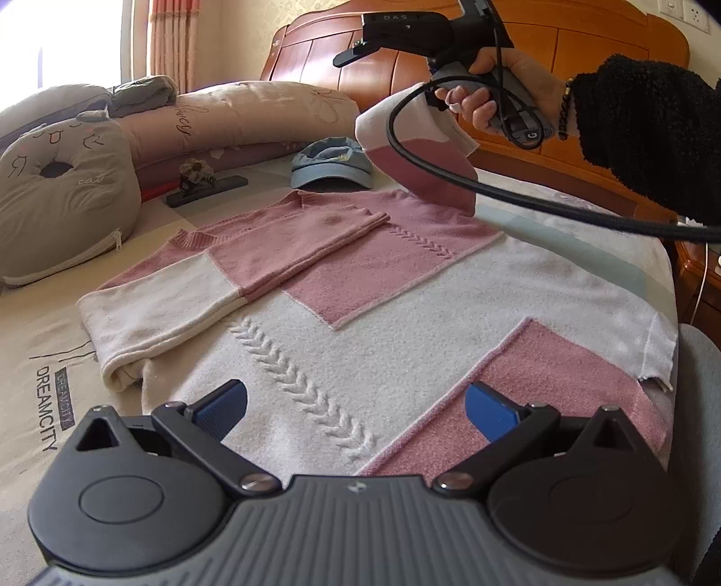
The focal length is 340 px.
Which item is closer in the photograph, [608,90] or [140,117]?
[608,90]

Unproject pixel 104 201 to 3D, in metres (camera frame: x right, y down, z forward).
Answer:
(-0.369, -0.150, 0.371)

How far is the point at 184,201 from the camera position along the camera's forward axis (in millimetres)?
537

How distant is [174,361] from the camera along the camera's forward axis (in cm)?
22.2

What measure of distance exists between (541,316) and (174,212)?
56.0cm

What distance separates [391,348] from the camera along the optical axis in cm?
24.1

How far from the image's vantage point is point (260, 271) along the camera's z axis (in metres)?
0.318

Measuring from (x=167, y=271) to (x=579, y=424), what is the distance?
1.216ft

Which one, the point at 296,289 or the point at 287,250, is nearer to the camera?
the point at 296,289

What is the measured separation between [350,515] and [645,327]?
0.380 m

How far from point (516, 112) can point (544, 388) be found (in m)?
0.225

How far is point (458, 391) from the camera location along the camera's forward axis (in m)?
0.208

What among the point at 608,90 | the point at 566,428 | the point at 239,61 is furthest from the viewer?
the point at 239,61

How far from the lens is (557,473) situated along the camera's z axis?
54 millimetres

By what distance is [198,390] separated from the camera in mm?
202

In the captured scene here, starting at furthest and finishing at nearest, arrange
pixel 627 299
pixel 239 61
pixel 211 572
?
pixel 239 61 → pixel 627 299 → pixel 211 572

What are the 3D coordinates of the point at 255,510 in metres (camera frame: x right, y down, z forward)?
(-0.019, 0.039, 0.052)

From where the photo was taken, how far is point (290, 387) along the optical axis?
20.7 cm

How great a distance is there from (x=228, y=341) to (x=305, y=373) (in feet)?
0.228

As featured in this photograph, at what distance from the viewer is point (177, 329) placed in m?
0.235

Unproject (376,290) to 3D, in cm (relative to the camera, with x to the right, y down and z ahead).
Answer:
(1.7, -1.2, 30.0)

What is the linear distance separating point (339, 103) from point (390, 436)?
992 millimetres
